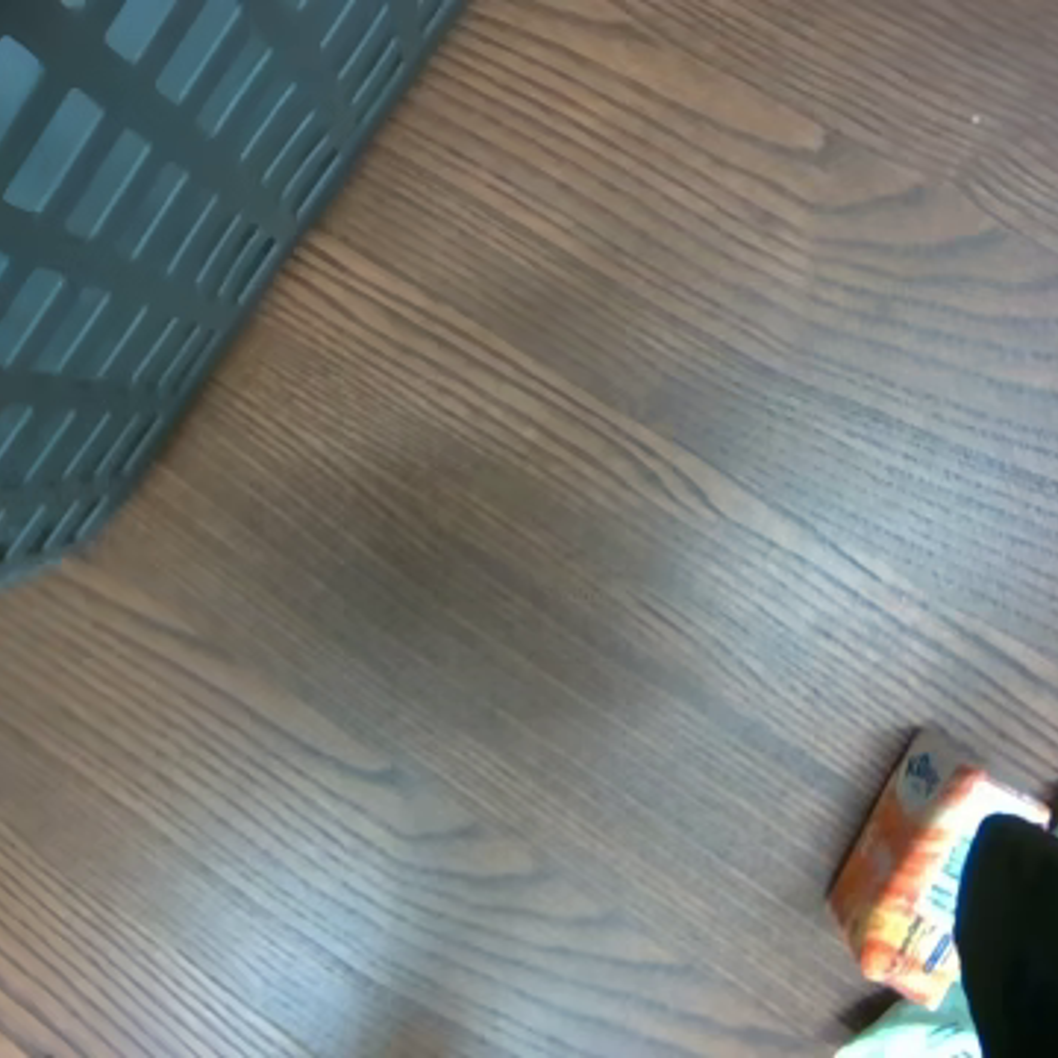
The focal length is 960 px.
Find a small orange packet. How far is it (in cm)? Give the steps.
Location: (897, 880)
Endpoints: (866, 977), (983, 774)
Size in the image = sqrt((983 - 866)^2 + (977 - 774)^2) = 234 px
True size: about 7.4 cm
Distance = focal length * true size / size in the image = 960 * 7.4 / 234 = 30.4 cm
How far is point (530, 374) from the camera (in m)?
0.36
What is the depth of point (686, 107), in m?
0.35
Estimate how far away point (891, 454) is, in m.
0.34
